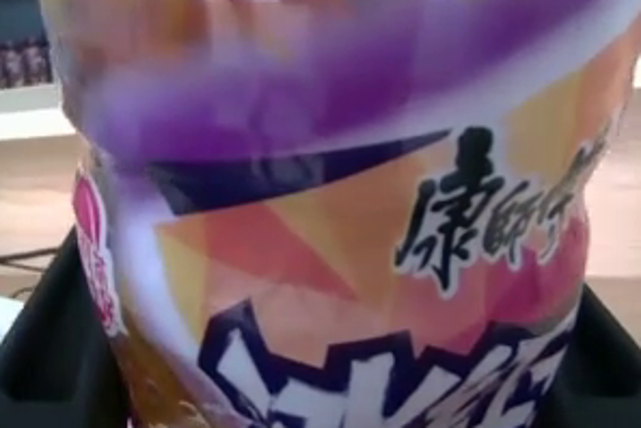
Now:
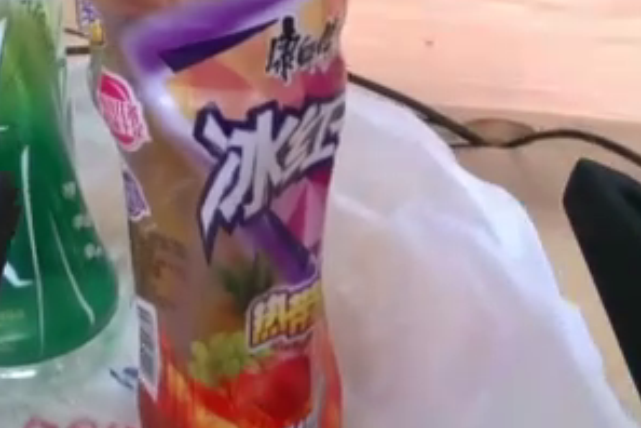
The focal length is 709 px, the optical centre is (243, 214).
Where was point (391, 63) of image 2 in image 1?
hidden
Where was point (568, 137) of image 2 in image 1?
hidden
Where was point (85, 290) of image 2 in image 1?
out of view
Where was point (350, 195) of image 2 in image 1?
hidden
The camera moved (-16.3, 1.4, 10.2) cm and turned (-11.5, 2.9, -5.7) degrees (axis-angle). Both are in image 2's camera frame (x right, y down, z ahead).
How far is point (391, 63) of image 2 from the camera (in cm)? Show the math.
Same point in image 1: hidden, so can't triangulate
Depth ≈ 48.2 cm
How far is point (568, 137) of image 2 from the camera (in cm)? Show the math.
Same point in image 1: hidden, so can't triangulate
Depth ≈ 43.3 cm
